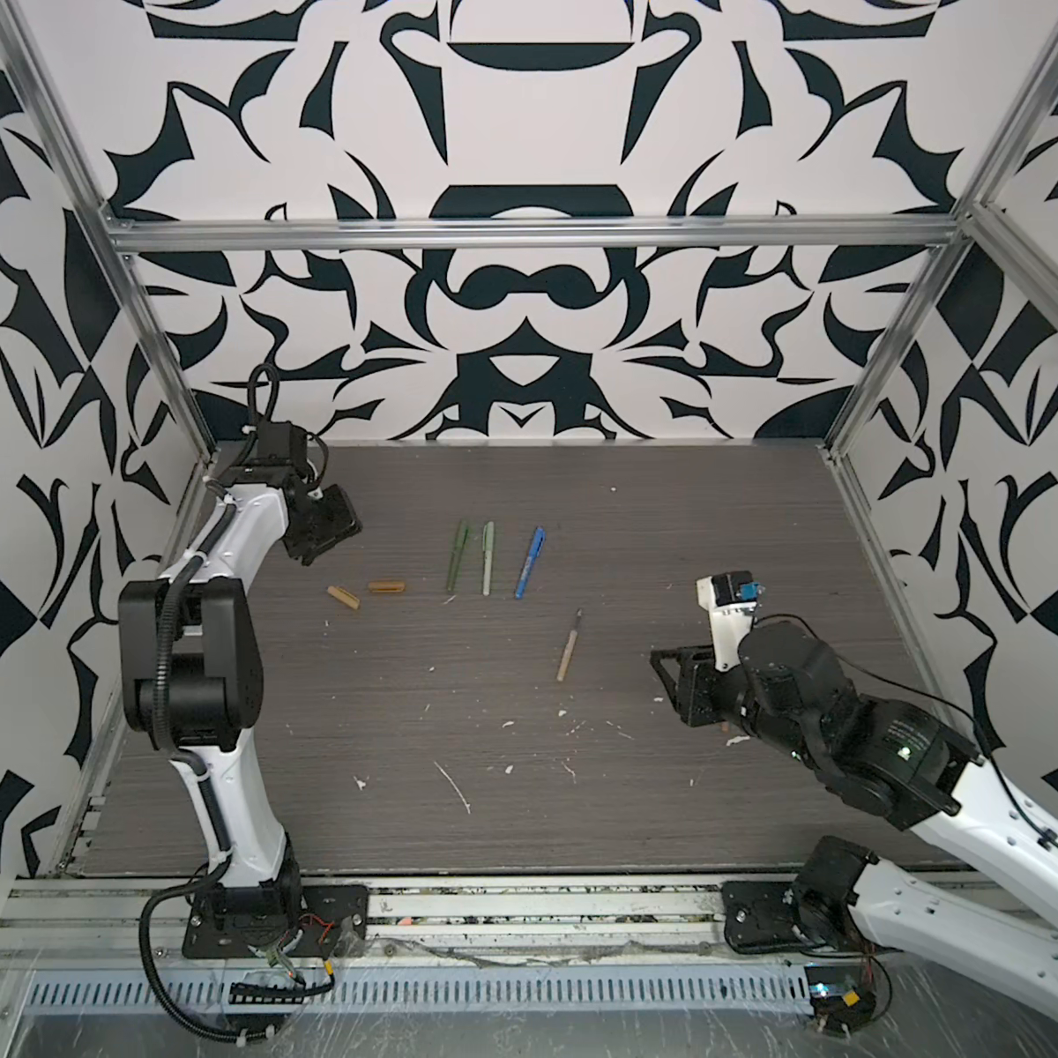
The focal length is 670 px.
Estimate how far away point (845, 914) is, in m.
0.635
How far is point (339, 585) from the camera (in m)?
1.039
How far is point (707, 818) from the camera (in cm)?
83.3
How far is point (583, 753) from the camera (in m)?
0.880
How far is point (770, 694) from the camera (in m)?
0.538
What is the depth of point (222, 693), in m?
0.528
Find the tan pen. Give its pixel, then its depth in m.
(571, 639), 0.978 m
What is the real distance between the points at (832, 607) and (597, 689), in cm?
40.7
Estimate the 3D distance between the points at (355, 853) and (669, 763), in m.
0.411
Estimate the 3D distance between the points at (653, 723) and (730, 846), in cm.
17.1
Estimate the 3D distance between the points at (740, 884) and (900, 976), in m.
0.175
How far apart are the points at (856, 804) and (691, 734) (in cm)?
39.7
